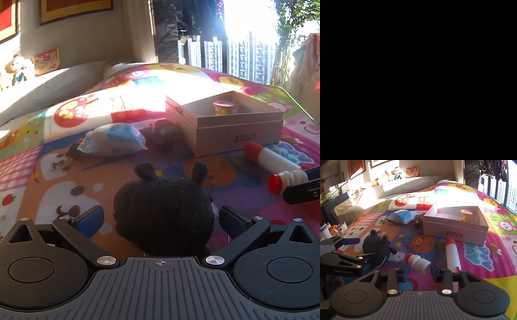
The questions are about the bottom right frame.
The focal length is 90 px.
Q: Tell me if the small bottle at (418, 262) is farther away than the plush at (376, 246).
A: no
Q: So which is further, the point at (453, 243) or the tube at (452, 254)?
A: the point at (453, 243)
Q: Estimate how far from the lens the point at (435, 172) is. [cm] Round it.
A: 127 centimeters
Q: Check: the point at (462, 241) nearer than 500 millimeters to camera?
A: yes
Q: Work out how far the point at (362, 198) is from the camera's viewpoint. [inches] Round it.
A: 66 inches
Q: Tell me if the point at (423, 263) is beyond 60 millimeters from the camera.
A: yes
